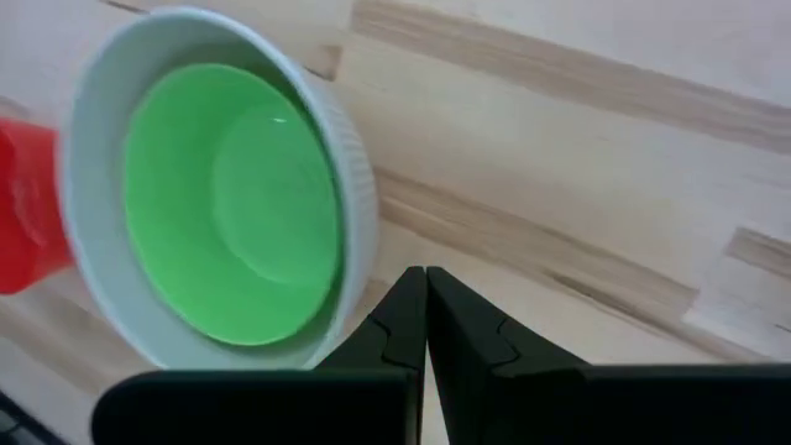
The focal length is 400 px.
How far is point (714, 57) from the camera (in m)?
0.14
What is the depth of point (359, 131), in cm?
19.8
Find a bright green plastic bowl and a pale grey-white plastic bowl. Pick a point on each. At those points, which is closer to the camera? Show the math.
Bright green plastic bowl: at (235, 223), depth: about 19.7 cm
Pale grey-white plastic bowl: at (179, 36), depth: about 14.8 cm
Comparison: 14.8 < 19.7
Closer to the camera: pale grey-white plastic bowl
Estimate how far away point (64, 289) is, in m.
0.31
